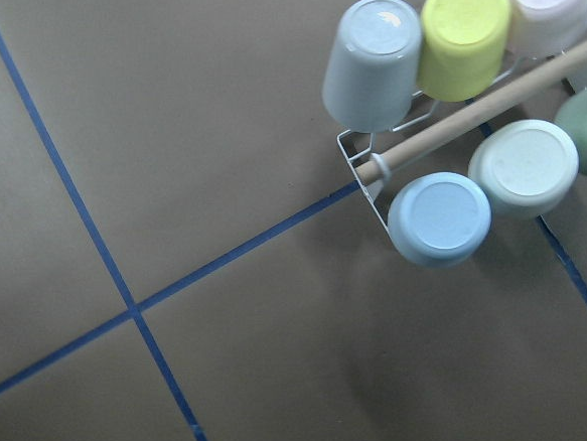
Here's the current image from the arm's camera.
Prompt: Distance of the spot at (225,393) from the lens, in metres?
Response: 0.509 m or so.

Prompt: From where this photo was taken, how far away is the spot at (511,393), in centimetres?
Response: It's roughly 43.9 cm from the lens.

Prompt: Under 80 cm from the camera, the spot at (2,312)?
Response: Yep

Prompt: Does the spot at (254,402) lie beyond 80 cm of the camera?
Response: Nope

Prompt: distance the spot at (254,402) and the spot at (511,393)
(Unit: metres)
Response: Around 0.257 m, point to point.

